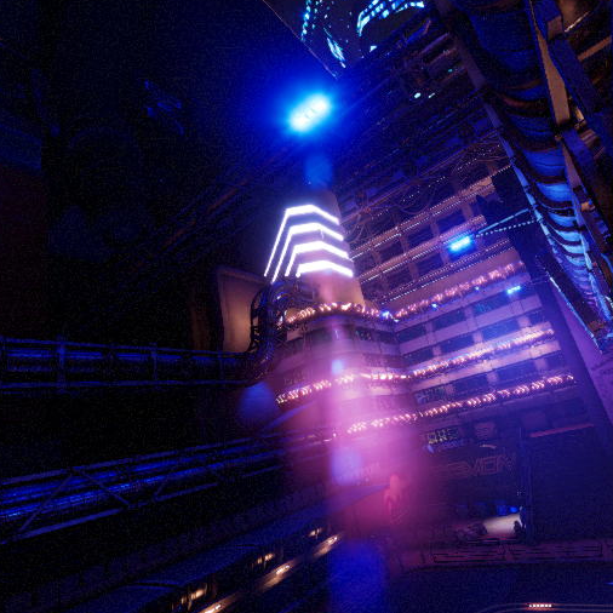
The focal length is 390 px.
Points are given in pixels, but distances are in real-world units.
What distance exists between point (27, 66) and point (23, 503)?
2153 inches

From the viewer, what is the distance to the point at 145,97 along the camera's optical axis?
63.5m

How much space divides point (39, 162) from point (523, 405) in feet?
166

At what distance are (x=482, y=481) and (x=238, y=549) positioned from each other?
27285 millimetres

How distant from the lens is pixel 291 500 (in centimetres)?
2591

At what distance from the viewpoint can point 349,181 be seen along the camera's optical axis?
191 ft

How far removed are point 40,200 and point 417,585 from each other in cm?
4013

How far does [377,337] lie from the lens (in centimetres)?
4618

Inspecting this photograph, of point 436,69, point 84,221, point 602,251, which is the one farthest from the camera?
point 84,221

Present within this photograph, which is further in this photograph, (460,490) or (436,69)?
(460,490)

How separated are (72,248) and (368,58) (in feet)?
160

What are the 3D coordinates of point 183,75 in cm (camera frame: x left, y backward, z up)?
(2011, -6650, 3831)

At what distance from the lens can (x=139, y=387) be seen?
24255 mm

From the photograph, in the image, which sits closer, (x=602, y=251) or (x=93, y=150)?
(x=602, y=251)

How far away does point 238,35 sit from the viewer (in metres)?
62.3

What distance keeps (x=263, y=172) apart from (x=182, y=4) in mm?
51221

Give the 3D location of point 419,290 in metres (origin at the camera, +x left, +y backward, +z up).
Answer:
(-14.50, -48.20, 2.05)

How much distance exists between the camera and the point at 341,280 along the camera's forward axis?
4452 cm

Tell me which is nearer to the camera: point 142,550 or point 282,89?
point 142,550

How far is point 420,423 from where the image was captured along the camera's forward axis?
148ft

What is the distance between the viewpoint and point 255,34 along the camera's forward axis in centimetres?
6363

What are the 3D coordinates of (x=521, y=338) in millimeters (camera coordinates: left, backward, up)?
(-22383, -38653, -3336)

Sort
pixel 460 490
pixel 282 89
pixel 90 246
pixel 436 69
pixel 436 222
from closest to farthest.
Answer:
1. pixel 436 69
2. pixel 460 490
3. pixel 90 246
4. pixel 436 222
5. pixel 282 89
